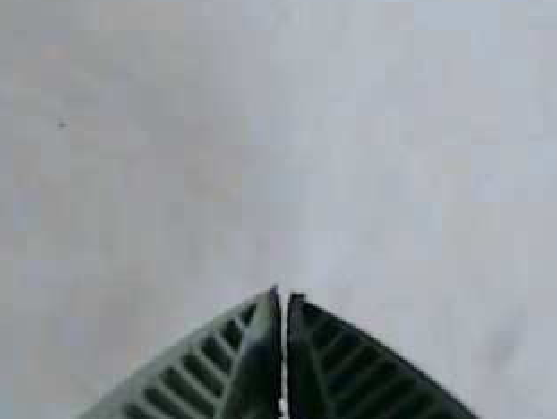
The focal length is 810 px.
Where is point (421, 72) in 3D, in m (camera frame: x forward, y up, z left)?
(0.150, 0.026, -0.027)

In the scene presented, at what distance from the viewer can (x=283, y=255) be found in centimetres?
15.1

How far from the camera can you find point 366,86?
5.91 inches

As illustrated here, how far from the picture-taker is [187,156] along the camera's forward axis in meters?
0.15

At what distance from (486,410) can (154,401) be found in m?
0.07

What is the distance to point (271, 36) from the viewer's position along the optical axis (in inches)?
5.93

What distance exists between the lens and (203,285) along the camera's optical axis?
0.495 ft

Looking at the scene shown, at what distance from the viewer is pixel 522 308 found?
149 millimetres

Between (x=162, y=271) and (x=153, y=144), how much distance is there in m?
0.02

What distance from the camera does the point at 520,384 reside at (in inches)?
5.88

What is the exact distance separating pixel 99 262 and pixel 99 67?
0.04 meters

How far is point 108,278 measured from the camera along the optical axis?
5.96 inches

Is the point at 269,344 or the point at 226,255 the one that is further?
the point at 226,255

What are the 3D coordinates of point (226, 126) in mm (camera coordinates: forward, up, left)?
(151, 16, 10)

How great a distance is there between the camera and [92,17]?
152 millimetres

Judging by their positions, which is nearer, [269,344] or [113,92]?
[269,344]

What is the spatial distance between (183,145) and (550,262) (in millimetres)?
72

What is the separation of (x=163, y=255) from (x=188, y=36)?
41 mm

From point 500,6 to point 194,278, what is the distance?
0.252ft

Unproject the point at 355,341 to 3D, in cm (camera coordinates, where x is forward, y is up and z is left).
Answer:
(11.6, -1.9, -1.1)

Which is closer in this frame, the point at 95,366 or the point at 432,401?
the point at 432,401
